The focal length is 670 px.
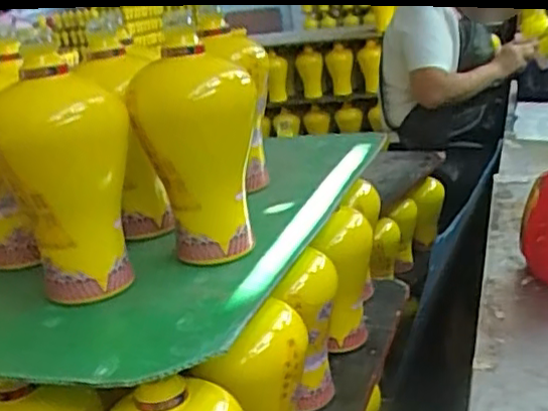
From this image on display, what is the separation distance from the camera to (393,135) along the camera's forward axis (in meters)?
1.257

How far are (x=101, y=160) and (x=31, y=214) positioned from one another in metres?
0.063

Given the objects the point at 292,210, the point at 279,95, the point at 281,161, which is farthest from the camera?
the point at 279,95

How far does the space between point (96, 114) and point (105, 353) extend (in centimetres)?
17.0

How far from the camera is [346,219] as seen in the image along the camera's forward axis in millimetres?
729

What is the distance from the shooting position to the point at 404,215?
1272 mm

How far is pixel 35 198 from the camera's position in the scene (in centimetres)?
48.3

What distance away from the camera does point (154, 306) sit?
0.511 metres

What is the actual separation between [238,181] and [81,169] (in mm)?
120

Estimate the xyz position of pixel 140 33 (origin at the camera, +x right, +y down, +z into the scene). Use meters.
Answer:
(-0.110, -0.142, 0.560)

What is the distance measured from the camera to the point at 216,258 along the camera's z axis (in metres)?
0.562

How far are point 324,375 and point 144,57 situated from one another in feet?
1.239

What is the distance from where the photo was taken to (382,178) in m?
1.260

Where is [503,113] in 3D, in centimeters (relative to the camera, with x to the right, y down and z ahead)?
(45.1, -18.1, 130.2)

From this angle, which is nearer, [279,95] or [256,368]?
[256,368]

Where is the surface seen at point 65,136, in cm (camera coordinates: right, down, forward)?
(-15.3, -5.1, 50.1)

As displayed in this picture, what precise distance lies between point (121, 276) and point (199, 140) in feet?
0.408

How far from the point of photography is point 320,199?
3.283 feet

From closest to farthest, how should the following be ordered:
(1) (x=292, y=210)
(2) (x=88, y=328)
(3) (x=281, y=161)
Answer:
1. (2) (x=88, y=328)
2. (1) (x=292, y=210)
3. (3) (x=281, y=161)

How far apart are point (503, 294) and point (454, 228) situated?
195 millimetres

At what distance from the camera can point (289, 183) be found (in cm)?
72.3

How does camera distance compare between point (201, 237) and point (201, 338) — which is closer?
point (201, 338)
